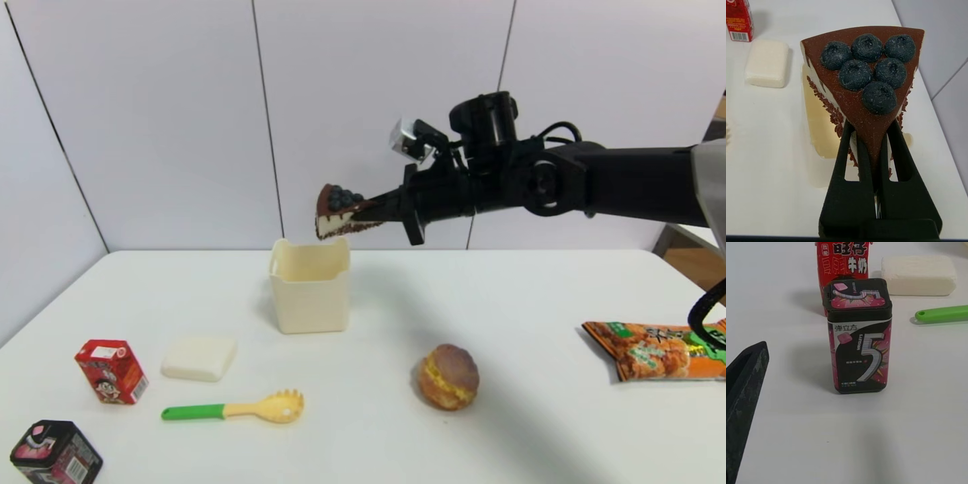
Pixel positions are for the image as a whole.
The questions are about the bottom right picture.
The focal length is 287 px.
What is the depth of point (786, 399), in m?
0.219
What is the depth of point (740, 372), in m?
0.102
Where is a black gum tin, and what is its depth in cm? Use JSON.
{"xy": [858, 337], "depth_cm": 18.3}
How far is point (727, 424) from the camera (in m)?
0.081
